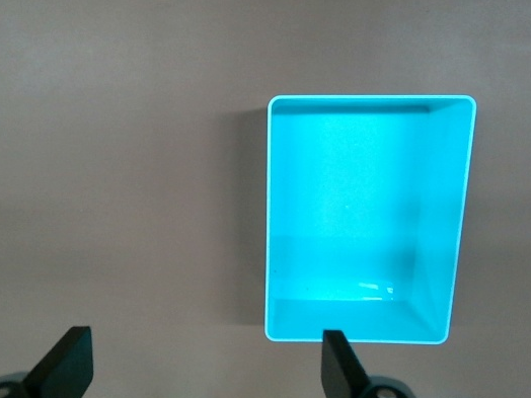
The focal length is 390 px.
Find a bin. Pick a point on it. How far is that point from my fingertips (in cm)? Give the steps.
Where the fingertips would meet: at (210, 336), depth ≈ 16.4 cm
Bin: at (366, 218), depth ≈ 56.1 cm
Ahead = object depth - fingertip depth = 56.1 - 16.4 = 39.7 cm
Right of the fingertips ≈ 19.6 cm
Down from the fingertips ≈ -2.5 cm
Distance = √(ahead² + right² + down²) = √(39.7² + 19.6² + (-2.5)²) = 44.3 cm
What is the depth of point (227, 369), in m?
0.618
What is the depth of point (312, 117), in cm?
53.1
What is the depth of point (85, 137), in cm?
55.3
